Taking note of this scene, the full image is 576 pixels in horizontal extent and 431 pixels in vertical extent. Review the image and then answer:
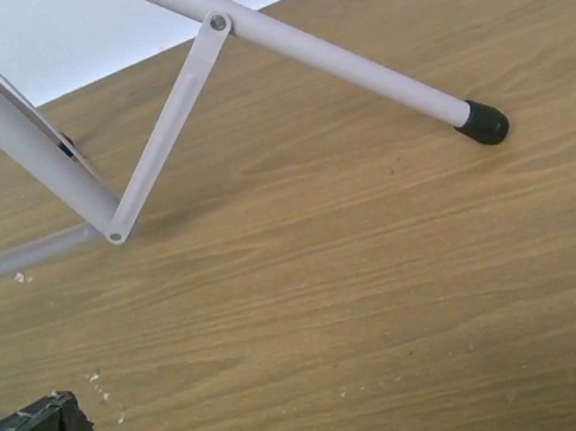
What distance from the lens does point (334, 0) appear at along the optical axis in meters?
0.474

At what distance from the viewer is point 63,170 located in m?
0.291

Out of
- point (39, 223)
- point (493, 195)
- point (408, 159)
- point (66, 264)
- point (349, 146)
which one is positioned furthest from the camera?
point (39, 223)

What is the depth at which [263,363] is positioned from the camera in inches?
10.52

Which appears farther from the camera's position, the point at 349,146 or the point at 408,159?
the point at 349,146

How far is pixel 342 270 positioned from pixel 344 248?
14mm

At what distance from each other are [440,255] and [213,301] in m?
0.130

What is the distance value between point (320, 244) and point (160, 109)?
9.95 inches

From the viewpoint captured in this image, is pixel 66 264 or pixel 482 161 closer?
pixel 482 161

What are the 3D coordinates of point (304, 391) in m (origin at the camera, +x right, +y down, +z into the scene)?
(0.008, 0.081, 0.247)

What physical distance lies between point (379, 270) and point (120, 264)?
0.614 ft

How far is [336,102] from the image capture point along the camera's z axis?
0.378 metres

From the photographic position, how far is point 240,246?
12.99 inches

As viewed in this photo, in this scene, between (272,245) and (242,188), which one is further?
(242,188)

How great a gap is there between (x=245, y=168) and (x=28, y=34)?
0.350m

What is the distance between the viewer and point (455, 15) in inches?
14.87

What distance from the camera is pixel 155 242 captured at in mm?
371

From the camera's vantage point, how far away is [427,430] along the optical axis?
20.9 centimetres

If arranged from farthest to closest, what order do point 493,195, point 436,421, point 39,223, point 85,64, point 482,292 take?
point 85,64, point 39,223, point 493,195, point 482,292, point 436,421

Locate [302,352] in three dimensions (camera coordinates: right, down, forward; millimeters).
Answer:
(7, 66, 261)

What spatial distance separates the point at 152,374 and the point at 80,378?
0.174 feet

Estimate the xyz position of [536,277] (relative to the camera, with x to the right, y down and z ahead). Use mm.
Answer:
(109, 27, 227)

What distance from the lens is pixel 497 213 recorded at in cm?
25.8
